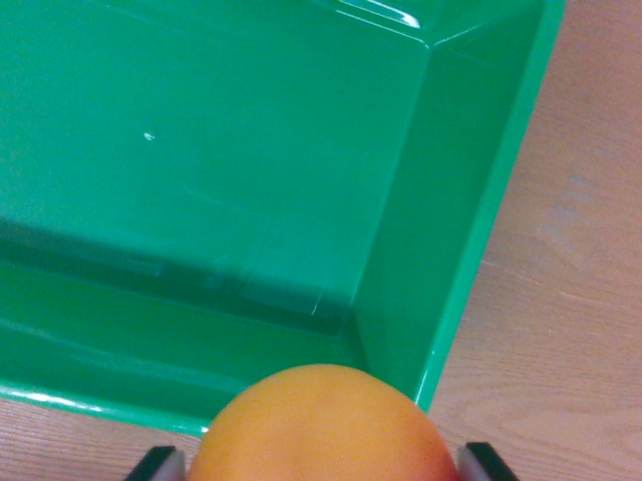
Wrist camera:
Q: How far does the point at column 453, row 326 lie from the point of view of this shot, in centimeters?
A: Approximately 34.6cm.
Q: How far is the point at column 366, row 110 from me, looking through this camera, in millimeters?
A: The point at column 366, row 110 sits about 436mm away.
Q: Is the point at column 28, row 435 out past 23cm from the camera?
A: Yes.
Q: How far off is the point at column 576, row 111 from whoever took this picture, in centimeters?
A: The depth is 45.4cm.
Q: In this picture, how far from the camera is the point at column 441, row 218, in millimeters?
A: The depth is 368mm.
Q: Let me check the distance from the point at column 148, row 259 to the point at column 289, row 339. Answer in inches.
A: approx 4.6in
